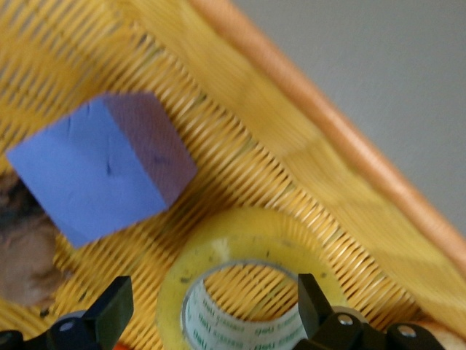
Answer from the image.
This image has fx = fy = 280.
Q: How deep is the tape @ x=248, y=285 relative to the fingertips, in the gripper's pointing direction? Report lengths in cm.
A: Approx. 3.9 cm.
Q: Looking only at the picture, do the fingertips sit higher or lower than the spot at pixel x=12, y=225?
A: The fingertips are lower in the picture.
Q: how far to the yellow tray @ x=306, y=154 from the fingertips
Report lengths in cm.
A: Close to 8.8 cm.
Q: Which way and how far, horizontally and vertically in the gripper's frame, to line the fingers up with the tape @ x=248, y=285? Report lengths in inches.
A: The gripper should go 0.8 in right and 1.0 in down.
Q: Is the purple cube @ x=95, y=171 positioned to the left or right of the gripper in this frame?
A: left
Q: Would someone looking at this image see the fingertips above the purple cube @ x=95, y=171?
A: No.
